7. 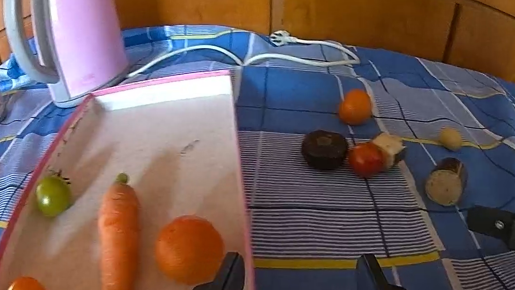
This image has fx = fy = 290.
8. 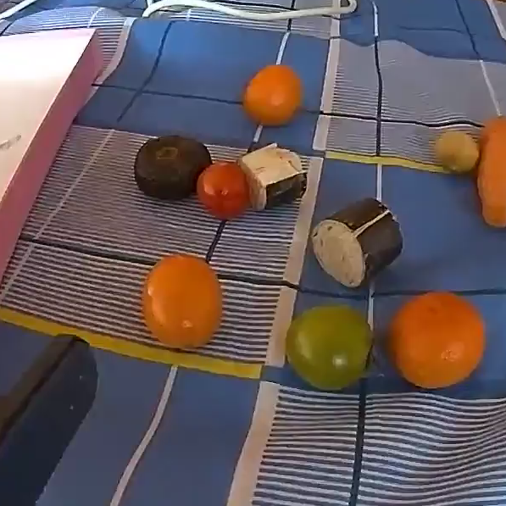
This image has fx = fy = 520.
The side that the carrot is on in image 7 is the left.
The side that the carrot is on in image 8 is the right.
